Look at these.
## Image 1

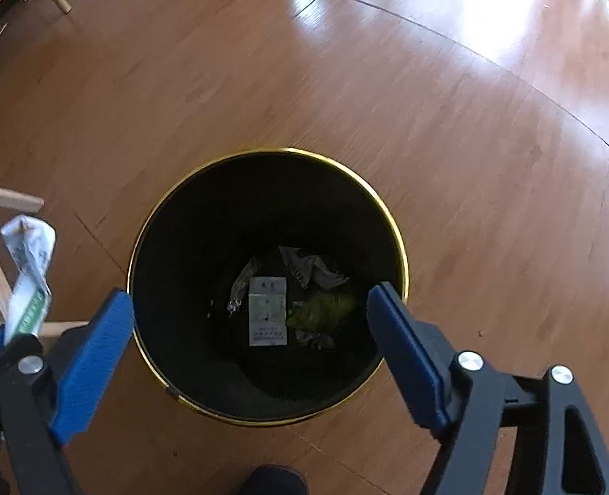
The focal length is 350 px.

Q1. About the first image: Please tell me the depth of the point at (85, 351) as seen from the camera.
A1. approximately 7.6 cm

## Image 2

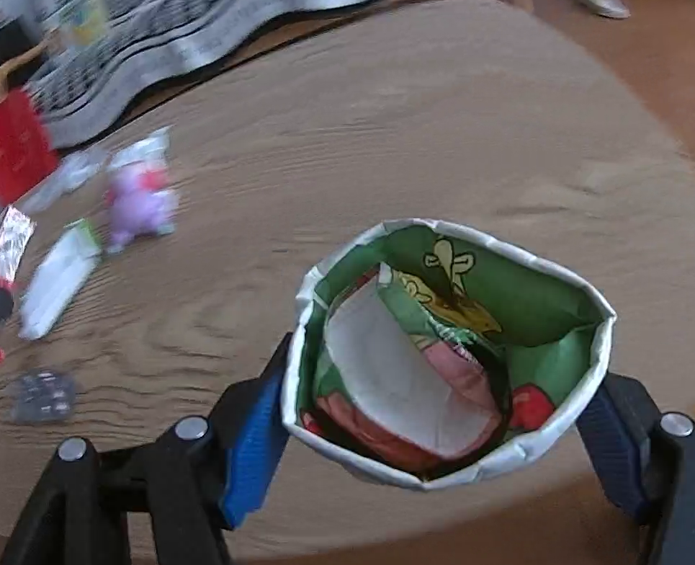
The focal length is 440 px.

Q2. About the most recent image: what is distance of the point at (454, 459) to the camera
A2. approximately 8.1 cm

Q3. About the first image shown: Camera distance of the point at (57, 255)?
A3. approximately 58.2 cm

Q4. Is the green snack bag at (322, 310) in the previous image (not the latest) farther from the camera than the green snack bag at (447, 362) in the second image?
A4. yes

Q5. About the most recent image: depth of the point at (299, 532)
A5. approximately 18.6 cm

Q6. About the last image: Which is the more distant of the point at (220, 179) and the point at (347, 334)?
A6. the point at (220, 179)

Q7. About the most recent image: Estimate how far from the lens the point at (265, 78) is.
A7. approximately 46.3 cm

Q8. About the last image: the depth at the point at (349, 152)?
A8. approximately 32.5 cm

